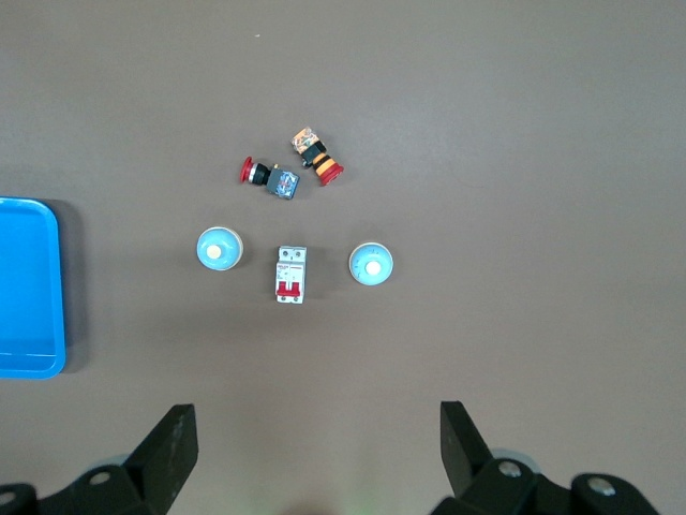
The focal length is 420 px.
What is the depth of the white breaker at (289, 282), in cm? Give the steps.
Physical size ≈ 7.7 cm
Opposite edges: (288, 303), (292, 247)
Size in the image = √((292 - 288)² + (303 - 247)²) = 56 px
Distance from the camera = focal length × physical size / size in the image = 420 × 7.7 / 56 = 57.8 cm
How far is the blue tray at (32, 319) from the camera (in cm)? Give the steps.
Physical size ≈ 26.1 cm
Opposite edges: (32, 200), (32, 378)
Size in the image = 378 - 200 = 178 px
Distance from the camera = focal length × physical size / size in the image = 420 × 26.1 / 178 = 61.6 cm
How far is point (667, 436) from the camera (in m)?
0.687
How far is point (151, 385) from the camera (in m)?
0.644
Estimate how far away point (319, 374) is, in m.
0.649
